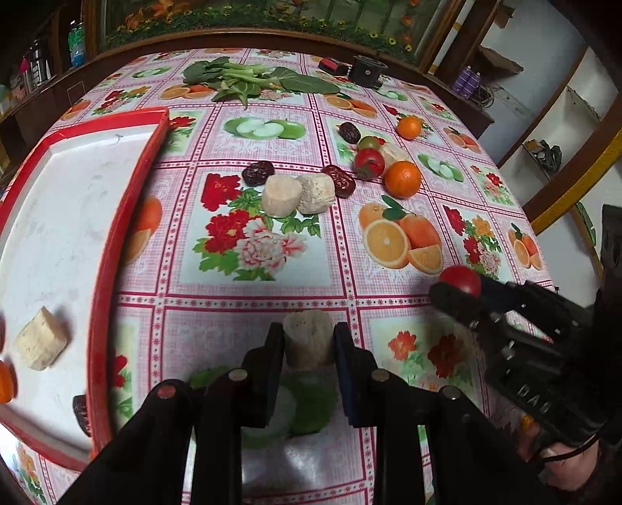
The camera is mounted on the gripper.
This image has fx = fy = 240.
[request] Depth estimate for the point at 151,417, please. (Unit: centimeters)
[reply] About 5.1 cm from the camera.
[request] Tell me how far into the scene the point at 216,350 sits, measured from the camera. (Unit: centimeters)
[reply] I'd say 12.1 cm.
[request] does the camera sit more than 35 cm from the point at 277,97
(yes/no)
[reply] No
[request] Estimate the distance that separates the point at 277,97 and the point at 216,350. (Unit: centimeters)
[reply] Estimated: 30.6 cm.
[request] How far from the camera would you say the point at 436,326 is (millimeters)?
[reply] Roughly 162 mm.
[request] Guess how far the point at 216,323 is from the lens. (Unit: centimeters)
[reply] Roughly 12.8 cm.
